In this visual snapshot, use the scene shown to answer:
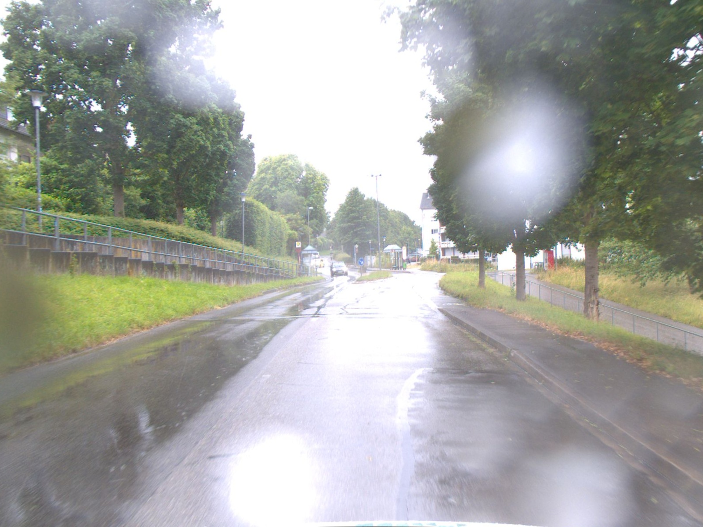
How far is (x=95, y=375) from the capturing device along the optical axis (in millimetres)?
13066

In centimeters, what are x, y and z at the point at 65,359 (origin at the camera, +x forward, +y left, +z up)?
(1135, 450, -144)

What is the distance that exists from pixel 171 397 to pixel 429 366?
3.64 metres

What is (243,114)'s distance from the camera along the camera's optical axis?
48511 millimetres

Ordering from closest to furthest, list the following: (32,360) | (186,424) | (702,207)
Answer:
(186,424), (32,360), (702,207)

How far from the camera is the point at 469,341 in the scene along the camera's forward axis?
503 inches

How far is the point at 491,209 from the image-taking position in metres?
25.3

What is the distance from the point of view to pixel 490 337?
12982 millimetres

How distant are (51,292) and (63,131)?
42.2 feet

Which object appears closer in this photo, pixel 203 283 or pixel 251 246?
pixel 203 283

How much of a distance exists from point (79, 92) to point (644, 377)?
22.1 metres

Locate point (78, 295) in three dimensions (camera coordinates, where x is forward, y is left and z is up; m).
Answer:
(15.48, 5.88, -0.65)

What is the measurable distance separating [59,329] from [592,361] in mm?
8783

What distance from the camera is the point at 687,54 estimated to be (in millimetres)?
6876

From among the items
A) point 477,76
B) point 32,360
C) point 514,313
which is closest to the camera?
point 477,76

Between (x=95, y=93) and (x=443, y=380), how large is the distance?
78.2ft

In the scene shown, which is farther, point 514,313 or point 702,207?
point 514,313

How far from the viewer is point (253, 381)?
28.9ft

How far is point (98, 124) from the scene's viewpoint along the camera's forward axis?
27889mm

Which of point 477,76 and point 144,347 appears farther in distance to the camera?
point 144,347

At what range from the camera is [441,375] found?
9048mm

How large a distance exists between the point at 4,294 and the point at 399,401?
355 inches

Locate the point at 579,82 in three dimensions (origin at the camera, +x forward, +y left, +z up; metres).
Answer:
(8.40, -2.73, 2.06)
